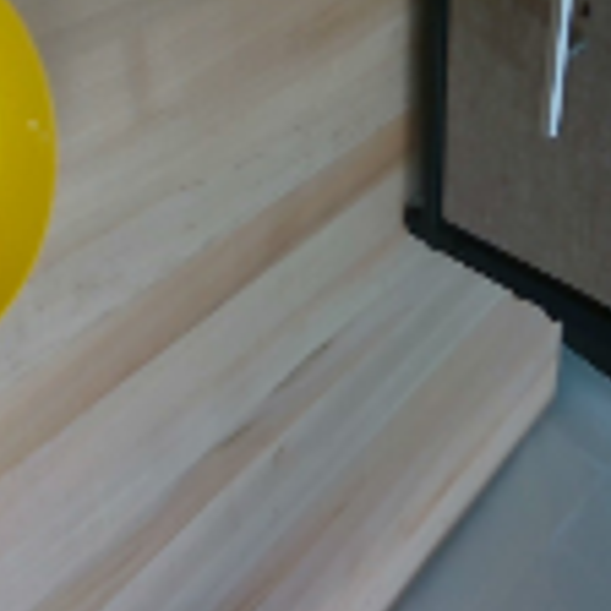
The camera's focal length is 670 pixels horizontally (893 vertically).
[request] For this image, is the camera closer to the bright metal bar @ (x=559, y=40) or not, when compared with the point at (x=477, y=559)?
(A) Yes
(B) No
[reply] A
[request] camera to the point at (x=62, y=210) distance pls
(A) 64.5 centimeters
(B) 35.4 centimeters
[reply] B
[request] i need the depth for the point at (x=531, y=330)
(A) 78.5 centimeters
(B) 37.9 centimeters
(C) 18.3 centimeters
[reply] A
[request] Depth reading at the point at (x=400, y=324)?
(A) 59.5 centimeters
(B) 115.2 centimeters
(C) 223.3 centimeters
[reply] A
